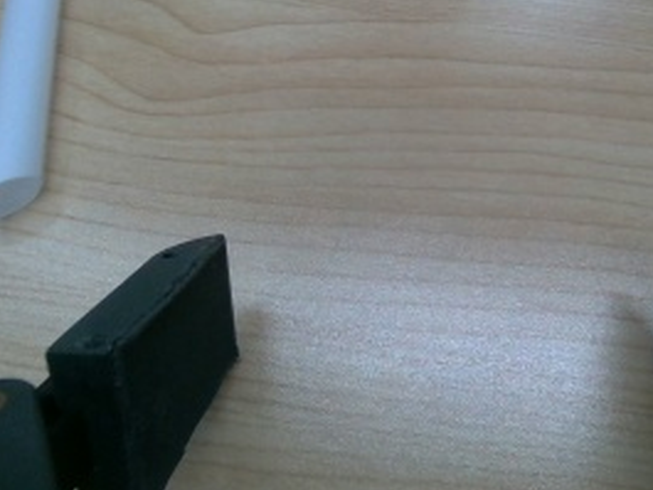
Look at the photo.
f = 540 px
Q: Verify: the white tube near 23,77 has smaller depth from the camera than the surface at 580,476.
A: No
